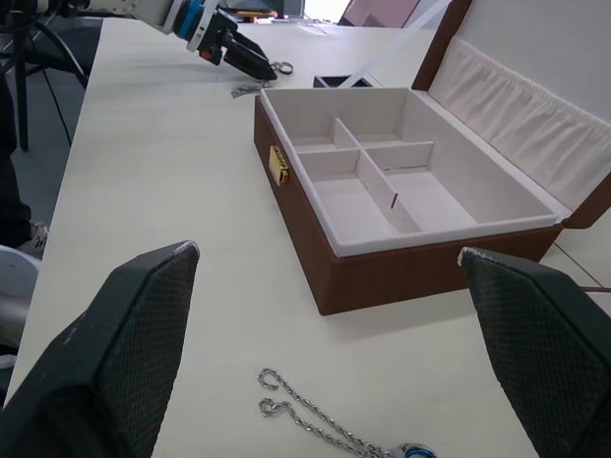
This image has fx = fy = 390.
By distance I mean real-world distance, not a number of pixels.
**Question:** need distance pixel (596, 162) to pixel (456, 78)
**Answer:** 16.3 cm

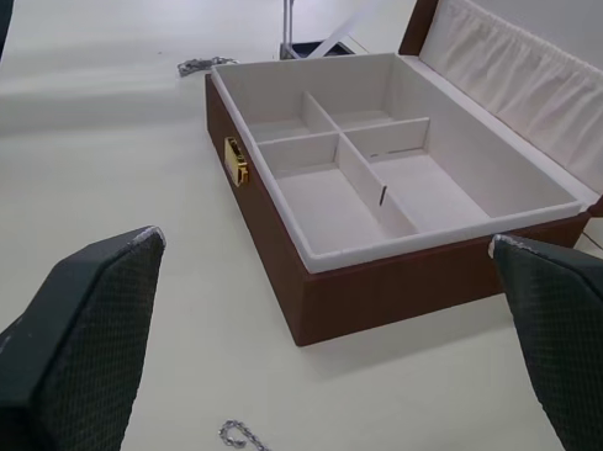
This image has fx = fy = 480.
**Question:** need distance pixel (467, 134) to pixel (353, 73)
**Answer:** 11.7 cm

